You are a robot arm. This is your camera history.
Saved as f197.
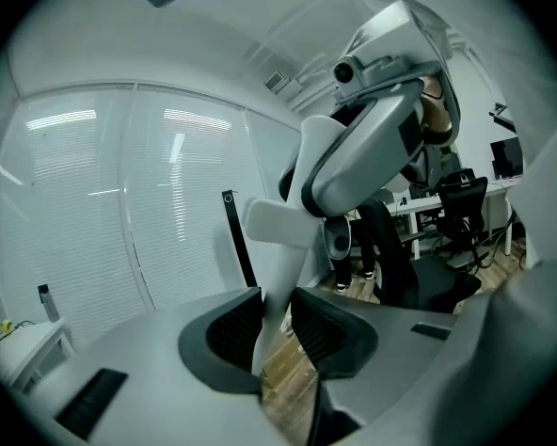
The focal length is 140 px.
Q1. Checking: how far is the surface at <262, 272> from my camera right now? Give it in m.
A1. Depth: 1.25 meters.

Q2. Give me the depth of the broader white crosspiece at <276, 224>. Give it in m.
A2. Around 0.07 meters.

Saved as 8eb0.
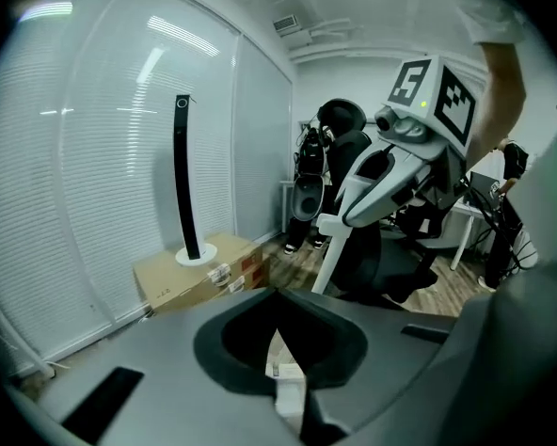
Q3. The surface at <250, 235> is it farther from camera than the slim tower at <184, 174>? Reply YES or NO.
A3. YES

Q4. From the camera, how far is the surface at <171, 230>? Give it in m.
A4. Roughly 0.82 meters.

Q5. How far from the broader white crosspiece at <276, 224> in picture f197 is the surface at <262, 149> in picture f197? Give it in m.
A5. Roughly 1.69 meters in a straight line.

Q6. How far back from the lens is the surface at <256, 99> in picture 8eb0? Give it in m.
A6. The surface at <256, 99> in picture 8eb0 sits about 1.20 meters away.

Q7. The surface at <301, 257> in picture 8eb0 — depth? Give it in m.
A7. The depth is 1.50 meters.

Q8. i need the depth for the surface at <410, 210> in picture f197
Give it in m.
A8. Estimated at 1.17 meters.

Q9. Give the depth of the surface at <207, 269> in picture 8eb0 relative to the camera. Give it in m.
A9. About 0.65 meters.

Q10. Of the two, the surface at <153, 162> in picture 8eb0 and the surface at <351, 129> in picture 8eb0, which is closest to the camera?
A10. The surface at <351, 129> in picture 8eb0, by the look of it.

